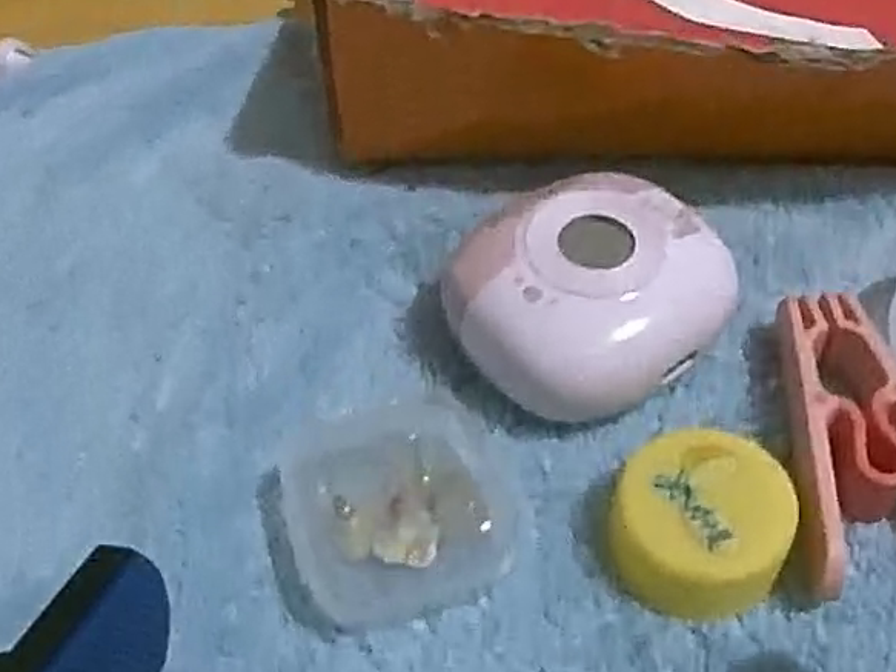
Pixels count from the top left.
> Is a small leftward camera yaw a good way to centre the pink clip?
no
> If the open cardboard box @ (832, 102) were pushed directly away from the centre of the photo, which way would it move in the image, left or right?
right
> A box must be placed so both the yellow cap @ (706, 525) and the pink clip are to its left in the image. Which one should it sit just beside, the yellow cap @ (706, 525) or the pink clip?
the pink clip
